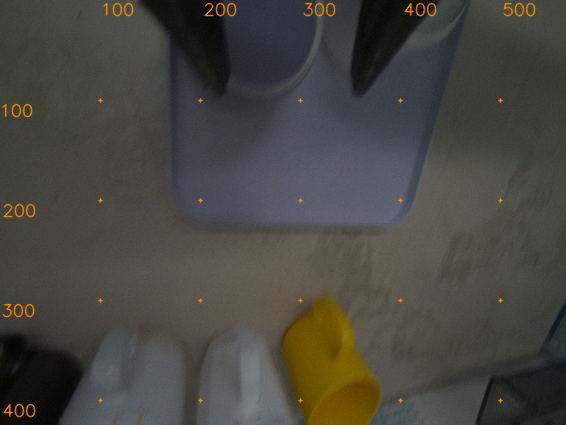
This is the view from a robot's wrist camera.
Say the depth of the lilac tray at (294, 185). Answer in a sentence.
That's 24.8 centimetres.
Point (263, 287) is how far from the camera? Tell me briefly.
Maybe 27.6 centimetres.
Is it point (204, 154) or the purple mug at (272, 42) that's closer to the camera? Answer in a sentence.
The closer one is the purple mug at (272, 42).
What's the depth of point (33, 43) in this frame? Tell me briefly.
Somewhere near 16.9 centimetres.
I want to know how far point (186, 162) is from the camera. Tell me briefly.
21.2 centimetres.
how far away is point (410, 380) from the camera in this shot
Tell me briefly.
Somewhere near 42.4 centimetres.
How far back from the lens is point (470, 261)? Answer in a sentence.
The camera is 37.2 centimetres from point (470, 261).
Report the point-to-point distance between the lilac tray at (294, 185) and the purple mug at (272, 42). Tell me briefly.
Just about 13.2 centimetres.
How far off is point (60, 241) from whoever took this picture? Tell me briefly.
Maybe 20.7 centimetres.
